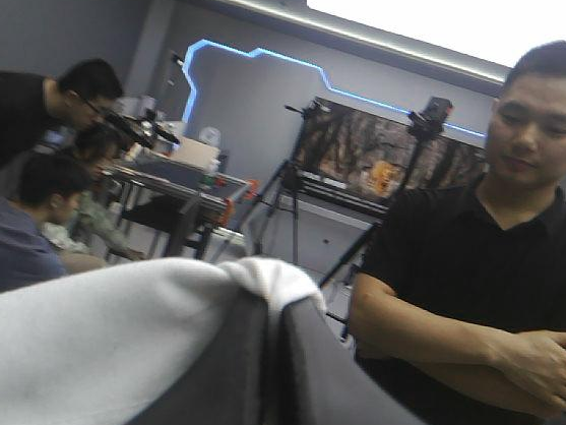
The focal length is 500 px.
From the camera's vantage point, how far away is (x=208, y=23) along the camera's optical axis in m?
3.195

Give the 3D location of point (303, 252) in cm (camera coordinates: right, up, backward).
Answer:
(12.3, -24.3, -306.1)

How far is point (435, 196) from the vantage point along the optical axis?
750 mm

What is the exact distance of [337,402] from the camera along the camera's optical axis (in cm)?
7.4

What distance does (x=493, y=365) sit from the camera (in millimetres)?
595

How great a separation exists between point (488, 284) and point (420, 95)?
2511mm

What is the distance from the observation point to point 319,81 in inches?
121.71

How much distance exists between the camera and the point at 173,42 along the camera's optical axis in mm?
3229

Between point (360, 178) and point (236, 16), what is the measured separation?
4.267 feet

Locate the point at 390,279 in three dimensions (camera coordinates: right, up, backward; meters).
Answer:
(0.154, -0.095, -0.730)

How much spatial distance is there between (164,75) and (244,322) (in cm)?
335.2

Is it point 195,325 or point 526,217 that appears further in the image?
point 526,217

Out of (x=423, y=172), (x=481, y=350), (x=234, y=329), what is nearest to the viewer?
(x=234, y=329)

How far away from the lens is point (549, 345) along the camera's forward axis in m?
0.583

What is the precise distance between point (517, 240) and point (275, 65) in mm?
2673

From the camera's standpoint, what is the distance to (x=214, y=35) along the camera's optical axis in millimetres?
3188

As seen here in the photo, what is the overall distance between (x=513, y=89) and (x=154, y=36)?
302.1cm

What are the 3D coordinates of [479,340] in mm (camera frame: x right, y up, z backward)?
(227, -147, -602)

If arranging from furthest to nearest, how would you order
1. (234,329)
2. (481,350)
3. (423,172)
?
(423,172) → (481,350) → (234,329)

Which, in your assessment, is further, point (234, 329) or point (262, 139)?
point (262, 139)

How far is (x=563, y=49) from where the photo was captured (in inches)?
23.38

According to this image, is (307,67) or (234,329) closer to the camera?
(234,329)

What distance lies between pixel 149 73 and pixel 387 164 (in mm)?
1635
